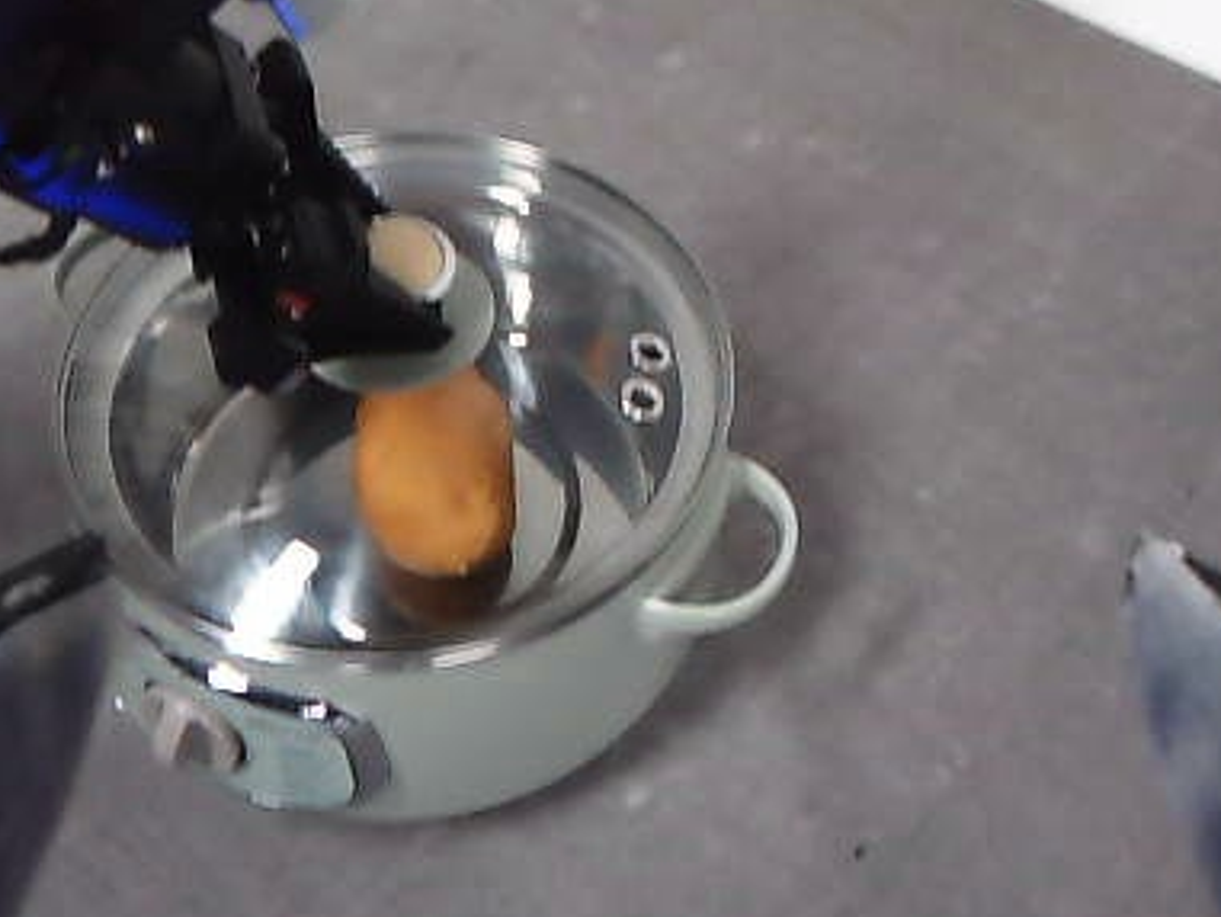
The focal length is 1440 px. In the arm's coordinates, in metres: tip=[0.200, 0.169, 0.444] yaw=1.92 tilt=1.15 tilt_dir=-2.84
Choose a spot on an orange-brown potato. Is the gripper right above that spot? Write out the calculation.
Orange-brown potato: at (434, 476)
Where the gripper would land: below the image
Gap right in the image ≈ -0.038 m
Gap up in the image ≈ 0.248 m
Image right, in the arm's axes = (cos(yaw), sin(yaw)) = (cos(1.92), sin(1.92)) = (-0.342, 0.940)
Image up, in the arm's axes = (-sin(yaw), cos(yaw)) = (-0.940, -0.342)
Move = gap right * image right + gap up * image up = -0.038 * (-0.342, 0.940) + 0.248 * (-0.940, -0.342) = (-0.220, -0.121) m
Target = tip + move = (0.200, 0.169) + (-0.220, -0.121) = (-0.020, 0.048) m
Distance to move = sqrt((-0.220)^2 + (-0.121)^2) = 0.251 m
Lined up (within 0.02 m)? 0.251 >= 0.02, so no
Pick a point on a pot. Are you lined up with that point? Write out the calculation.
Pot: at (293, 668)
Where the gripper would land: below the image
Gap right in the image ≈ -0.073 m
Gap up in the image ≈ 0.154 m
Image right, in the arm's axes = (cos(yaw), sin(yaw)) = (cos(1.92), sin(1.92)) = (-0.342, 0.940)
Image up, in the arm's axes = (-sin(yaw), cos(yaw)) = (-0.940, -0.342)
Move = gap right * image right + gap up * image up = -0.073 * (-0.342, 0.940) + 0.154 * (-0.940, -0.342) = (-0.120, -0.121) m
Target = tip + move = (0.200, 0.169) + (-0.120, -0.121) = (0.080, 0.048) m
Distance to move = sqrt((-0.120)^2 + (-0.121)^2) = 0.170 m
Lined up (within 0.02 m)? 0.170 >= 0.02, so no
